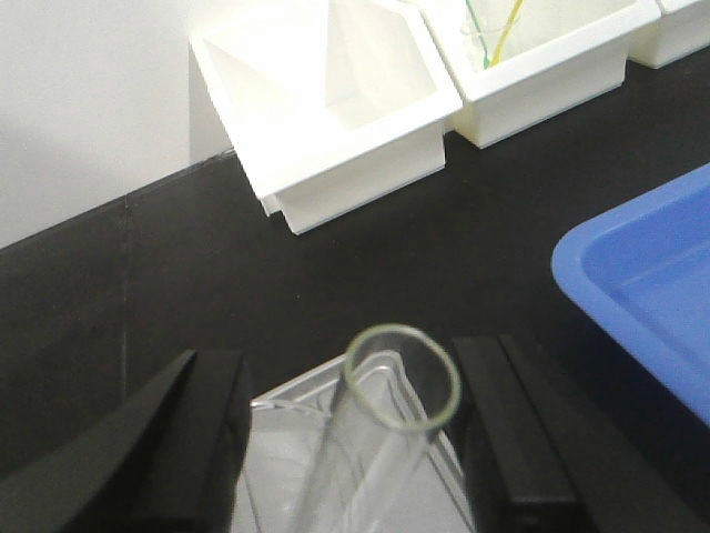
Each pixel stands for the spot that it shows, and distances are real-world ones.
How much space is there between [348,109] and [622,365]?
368mm

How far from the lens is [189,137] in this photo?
1.848ft

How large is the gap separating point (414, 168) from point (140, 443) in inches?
13.82

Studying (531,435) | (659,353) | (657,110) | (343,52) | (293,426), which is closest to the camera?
(531,435)

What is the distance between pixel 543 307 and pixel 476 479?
0.224 meters

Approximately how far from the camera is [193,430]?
90 millimetres

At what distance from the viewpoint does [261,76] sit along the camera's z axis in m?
0.544

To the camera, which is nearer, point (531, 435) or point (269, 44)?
point (531, 435)

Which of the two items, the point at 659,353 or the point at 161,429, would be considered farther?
the point at 659,353

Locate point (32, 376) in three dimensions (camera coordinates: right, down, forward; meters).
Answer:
(-0.213, 0.093, 0.380)

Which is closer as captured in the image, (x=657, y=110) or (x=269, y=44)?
(x=657, y=110)

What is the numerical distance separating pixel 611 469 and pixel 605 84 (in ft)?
1.403

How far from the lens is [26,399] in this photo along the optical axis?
1.193ft

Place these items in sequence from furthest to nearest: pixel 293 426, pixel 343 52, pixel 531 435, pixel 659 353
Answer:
1. pixel 343 52
2. pixel 293 426
3. pixel 659 353
4. pixel 531 435

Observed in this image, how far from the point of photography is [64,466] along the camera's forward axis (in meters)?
0.074

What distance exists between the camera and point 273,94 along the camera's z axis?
1.821 feet

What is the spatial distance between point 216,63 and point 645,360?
43.4 centimetres

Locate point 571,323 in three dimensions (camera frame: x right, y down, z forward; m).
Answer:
(0.116, 0.042, 0.280)

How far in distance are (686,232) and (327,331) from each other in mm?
199

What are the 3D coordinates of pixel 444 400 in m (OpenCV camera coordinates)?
(0.017, 0.027, 0.093)

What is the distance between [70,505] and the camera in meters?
0.066

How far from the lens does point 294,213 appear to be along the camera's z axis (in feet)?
1.313

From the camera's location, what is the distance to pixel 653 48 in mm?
434
